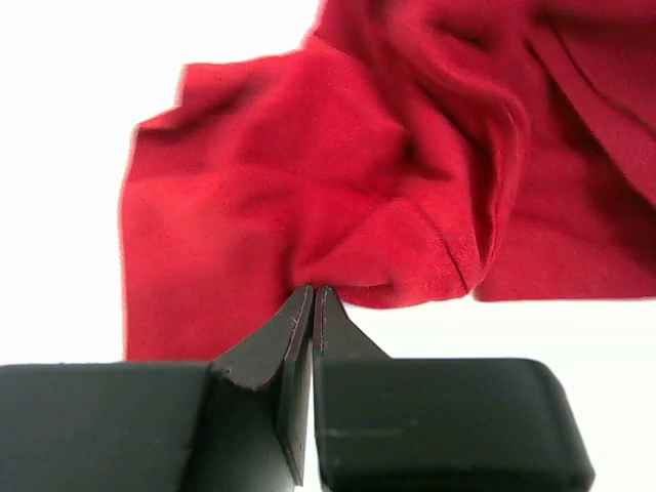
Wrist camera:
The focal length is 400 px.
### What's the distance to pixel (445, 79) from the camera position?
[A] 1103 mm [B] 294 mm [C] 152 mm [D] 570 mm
[C] 152 mm

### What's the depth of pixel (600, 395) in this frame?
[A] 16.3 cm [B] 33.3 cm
[A] 16.3 cm

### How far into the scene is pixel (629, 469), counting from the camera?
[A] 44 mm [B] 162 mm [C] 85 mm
[B] 162 mm

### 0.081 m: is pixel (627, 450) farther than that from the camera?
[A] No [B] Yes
[B] Yes

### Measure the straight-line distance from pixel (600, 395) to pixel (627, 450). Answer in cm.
2.5 cm

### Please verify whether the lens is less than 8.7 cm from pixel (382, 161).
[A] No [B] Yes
[A] No

